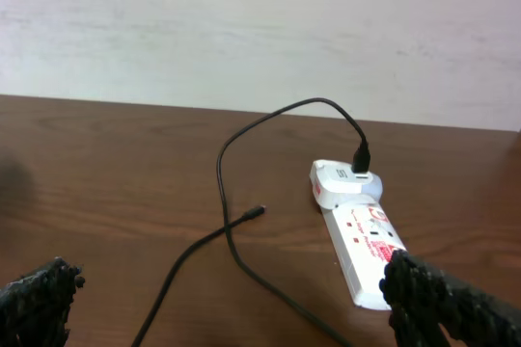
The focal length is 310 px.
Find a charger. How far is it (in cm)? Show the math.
Position in the image: (346, 191)
Edge pixels: (333, 242), (389, 221)
Size in the image = sqrt((389 - 333)^2 + (242 - 221)^2) = 60 px
Actual size: about 6.9 cm
Distance = focal length * actual size / size in the image = 310 * 6.9 / 60 = 35.6 cm
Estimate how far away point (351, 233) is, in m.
0.33
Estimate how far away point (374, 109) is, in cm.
60.3
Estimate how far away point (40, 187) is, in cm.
39.4
